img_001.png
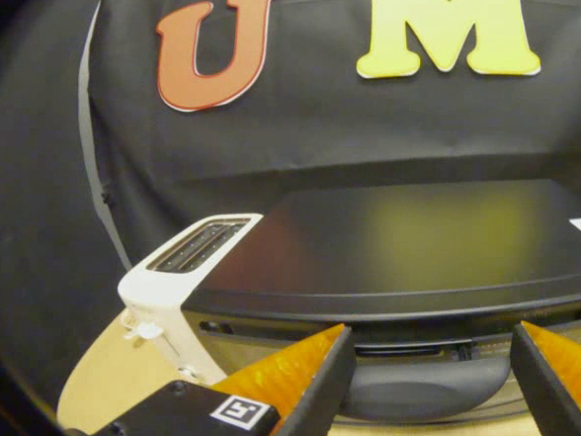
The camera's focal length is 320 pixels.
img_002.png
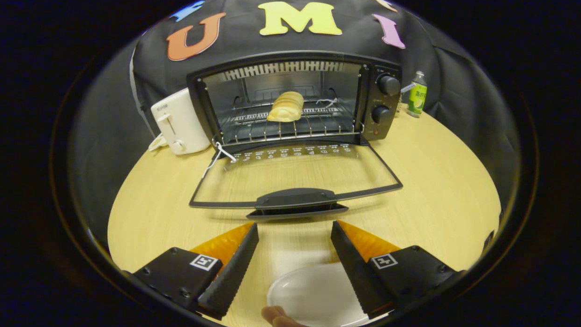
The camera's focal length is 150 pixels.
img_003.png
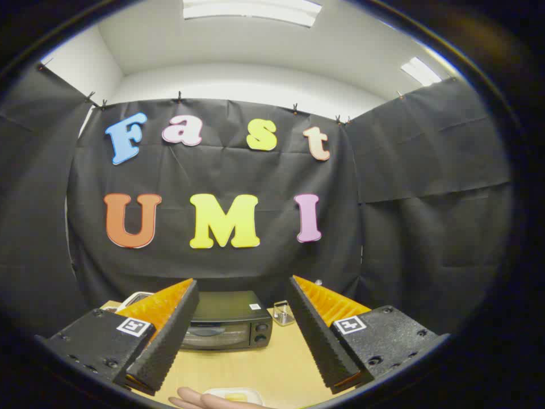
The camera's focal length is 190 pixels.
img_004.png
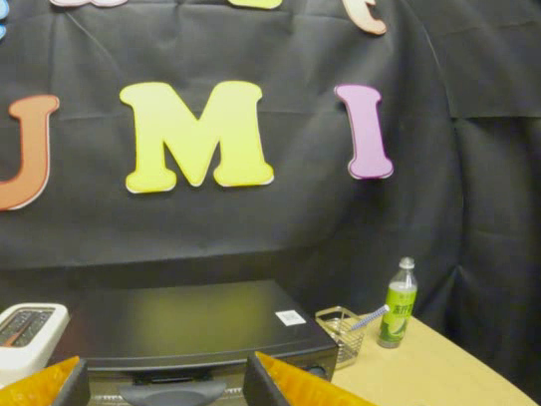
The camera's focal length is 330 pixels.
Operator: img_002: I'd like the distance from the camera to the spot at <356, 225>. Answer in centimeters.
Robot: The estimated depth of the spot at <356, 225> from the camera is 15.2 centimeters.
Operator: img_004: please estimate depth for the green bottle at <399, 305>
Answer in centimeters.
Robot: Measured from the camera, the green bottle at <399, 305> is 55.7 centimeters away.
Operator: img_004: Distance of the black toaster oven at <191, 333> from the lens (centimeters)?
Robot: From where the picture was taken, the black toaster oven at <191, 333> is about 32.1 centimeters away.
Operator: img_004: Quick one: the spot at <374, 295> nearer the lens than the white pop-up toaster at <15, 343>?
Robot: No
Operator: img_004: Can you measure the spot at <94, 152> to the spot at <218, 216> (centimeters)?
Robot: The actual distance between the spot at <94, 152> and the spot at <218, 216> is close to 32.5 centimeters.
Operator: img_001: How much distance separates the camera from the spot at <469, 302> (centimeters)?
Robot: The depth of the spot at <469, 302> is 13.1 centimeters.
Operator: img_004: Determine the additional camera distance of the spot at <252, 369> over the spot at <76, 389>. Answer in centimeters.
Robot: Compared with the spot at <76, 389>, the spot at <252, 369> is farther from the lens by 3.7 centimeters.
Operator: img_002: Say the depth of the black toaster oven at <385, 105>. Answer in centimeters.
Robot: Seen from the camera, the black toaster oven at <385, 105> lies at a depth of 19.4 centimeters.
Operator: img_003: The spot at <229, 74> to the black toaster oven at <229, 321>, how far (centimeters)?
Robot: As the crow flies, the spot at <229, 74> to the black toaster oven at <229, 321> is 178.7 centimeters.
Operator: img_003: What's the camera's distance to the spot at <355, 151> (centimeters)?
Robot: From the lens, the spot at <355, 151> is about 122.7 centimeters away.
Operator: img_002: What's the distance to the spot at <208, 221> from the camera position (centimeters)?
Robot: The spot at <208, 221> has a depth from the camera of 17.1 centimeters.
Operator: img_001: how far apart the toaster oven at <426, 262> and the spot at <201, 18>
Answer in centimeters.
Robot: Between the toaster oven at <426, 262> and the spot at <201, 18>, the distance is 72.6 centimeters.
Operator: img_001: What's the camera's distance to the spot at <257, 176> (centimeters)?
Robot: Measured from the camera, the spot at <257, 176> is 59.3 centimeters away.
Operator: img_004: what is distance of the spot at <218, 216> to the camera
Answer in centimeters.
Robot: Looking through the camera, the spot at <218, 216> is about 71.3 centimeters away.
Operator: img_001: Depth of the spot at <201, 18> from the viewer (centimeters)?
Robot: The spot at <201, 18> sits 57.0 centimeters from the camera.
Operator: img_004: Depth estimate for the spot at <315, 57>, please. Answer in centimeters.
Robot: The spot at <315, 57> lies at roughly 86.1 centimeters from the camera.
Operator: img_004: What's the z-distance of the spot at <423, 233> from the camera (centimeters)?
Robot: Relative to the camera, the spot at <423, 233> sits at a depth of 94.0 centimeters.
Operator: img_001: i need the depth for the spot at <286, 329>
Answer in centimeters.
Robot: In camera coordinates, the spot at <286, 329> has a depth of 16.3 centimeters.
